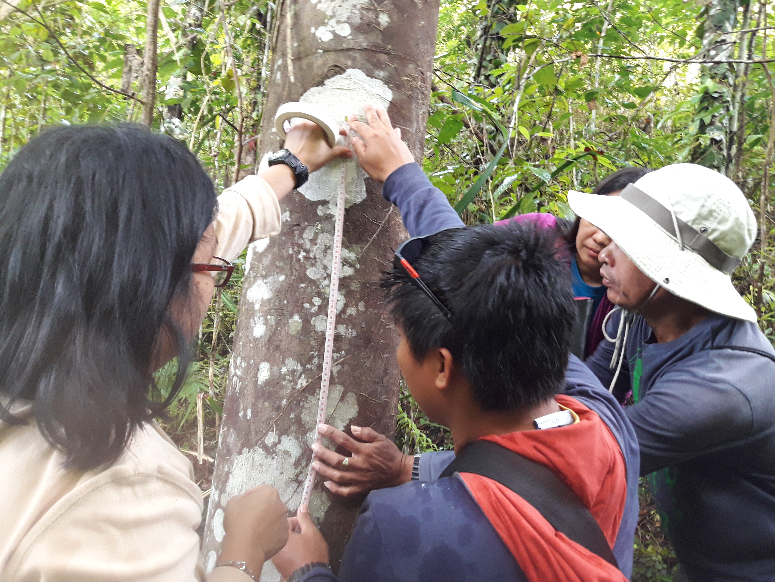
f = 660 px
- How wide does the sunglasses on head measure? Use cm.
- The sunglasses on head measures 11.3 centimetres across.
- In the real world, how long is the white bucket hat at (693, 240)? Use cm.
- The real-world length of the white bucket hat at (693, 240) comes to approximately 34.7 centimetres.
